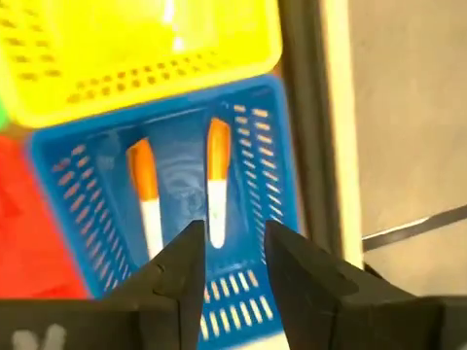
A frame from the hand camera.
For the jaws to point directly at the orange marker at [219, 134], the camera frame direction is up.
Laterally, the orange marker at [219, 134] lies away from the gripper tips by 0.002 metres left.
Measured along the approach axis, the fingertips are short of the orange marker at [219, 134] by 0.091 metres.
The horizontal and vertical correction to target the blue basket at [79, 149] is 0.080 metres left and 0.009 metres up.
